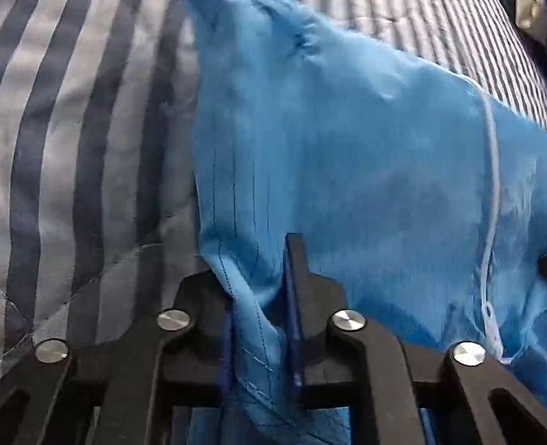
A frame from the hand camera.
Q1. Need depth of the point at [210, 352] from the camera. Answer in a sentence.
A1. From where the picture was taken, the point at [210, 352] is about 8 centimeters away.

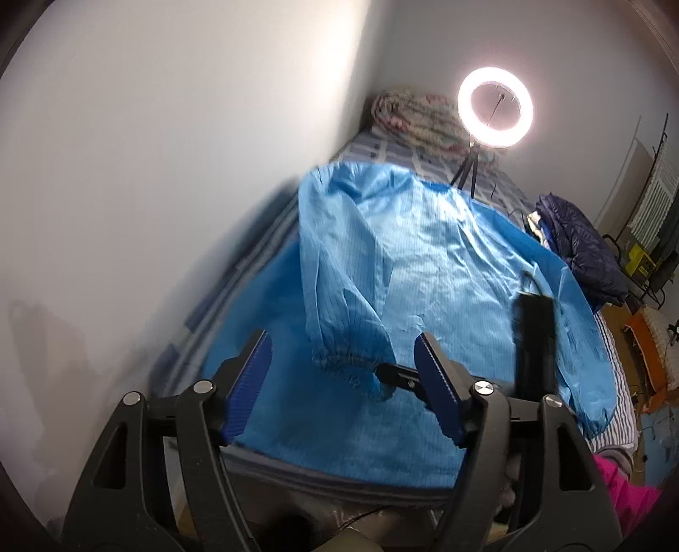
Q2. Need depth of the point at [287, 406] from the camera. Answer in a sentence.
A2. From where the picture was taken, the point at [287, 406] is about 24 centimeters away.

